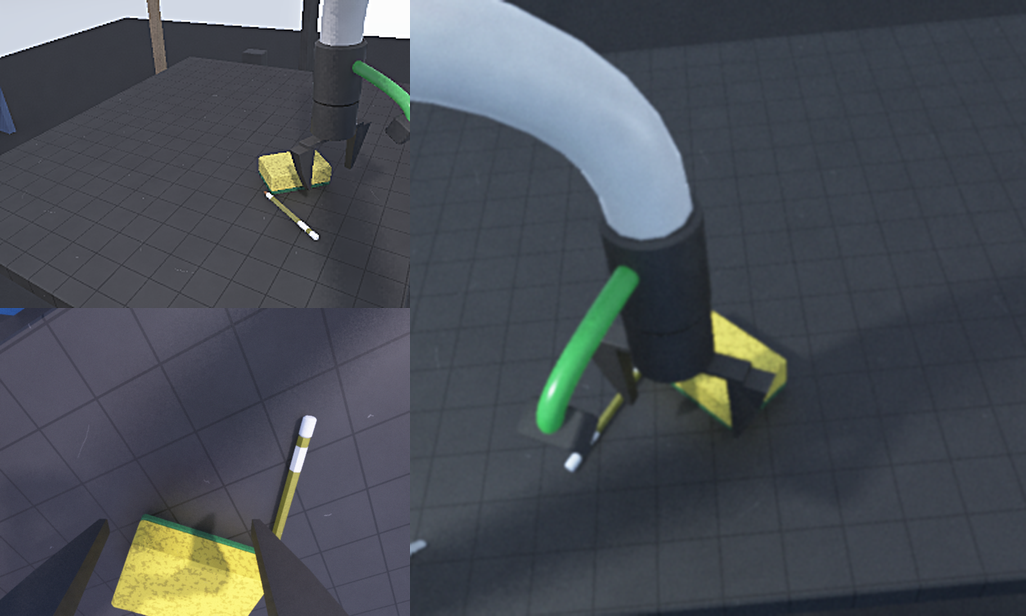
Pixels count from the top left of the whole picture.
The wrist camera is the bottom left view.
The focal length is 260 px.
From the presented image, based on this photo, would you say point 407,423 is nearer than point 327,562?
Yes

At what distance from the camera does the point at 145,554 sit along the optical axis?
16.3cm

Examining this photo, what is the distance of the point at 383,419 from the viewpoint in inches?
6.20

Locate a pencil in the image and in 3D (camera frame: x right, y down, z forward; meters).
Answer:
[294,472], at (0.058, 0.007, 0.166)

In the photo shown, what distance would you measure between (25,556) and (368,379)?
0.915 feet

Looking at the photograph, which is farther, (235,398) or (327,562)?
(327,562)

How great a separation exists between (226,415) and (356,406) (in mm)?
78

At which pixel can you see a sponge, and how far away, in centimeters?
[186,573], 16.9 centimeters

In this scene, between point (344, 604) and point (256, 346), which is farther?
point (344, 604)

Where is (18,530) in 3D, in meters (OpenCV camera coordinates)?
(-0.144, 0.053, 0.200)

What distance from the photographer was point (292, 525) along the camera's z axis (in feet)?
0.636

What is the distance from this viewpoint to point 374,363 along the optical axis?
144mm

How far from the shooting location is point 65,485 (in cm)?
18.1

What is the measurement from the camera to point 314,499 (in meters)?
0.184

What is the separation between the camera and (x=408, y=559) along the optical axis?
0.207m

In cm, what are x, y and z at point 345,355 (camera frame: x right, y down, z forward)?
(7.7, -5.9, 14.2)

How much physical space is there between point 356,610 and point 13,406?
31.6cm

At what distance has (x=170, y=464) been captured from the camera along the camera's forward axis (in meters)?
0.173

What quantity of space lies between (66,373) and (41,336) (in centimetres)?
2.1
